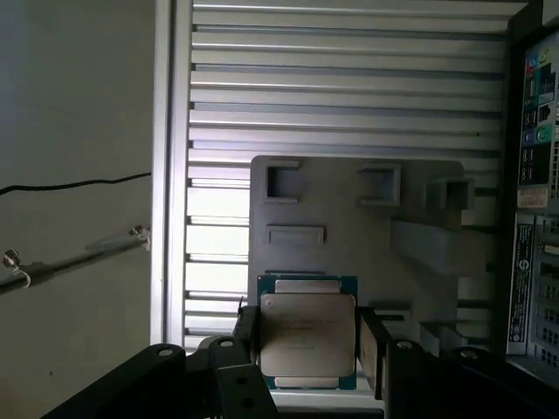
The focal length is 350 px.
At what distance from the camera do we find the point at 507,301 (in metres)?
0.34

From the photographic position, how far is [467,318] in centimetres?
36.3

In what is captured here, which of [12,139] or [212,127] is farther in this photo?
[12,139]

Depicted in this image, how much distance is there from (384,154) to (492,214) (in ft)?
0.42

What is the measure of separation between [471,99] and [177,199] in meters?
0.32

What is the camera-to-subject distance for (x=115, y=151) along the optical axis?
46.72 inches

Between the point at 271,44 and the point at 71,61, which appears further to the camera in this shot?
the point at 71,61

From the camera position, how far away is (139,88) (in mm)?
1179

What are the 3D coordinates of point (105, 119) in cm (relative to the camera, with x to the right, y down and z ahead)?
(-60.5, -32.7, 118.3)

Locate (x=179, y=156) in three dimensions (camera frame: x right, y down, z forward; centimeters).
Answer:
(-10.5, -5.9, 35.9)

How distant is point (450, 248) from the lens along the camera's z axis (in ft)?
0.71

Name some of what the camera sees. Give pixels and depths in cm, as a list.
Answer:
- cpu (307, 336): 15.6 cm
- grey fixture plate (349, 227): 35.4 cm

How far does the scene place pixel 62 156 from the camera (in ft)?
3.90

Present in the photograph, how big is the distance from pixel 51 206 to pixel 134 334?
536mm

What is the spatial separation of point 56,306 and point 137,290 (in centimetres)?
30.1

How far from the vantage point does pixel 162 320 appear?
0.36 metres

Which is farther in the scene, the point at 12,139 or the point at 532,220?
the point at 12,139

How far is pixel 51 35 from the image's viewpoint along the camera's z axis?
3.850ft
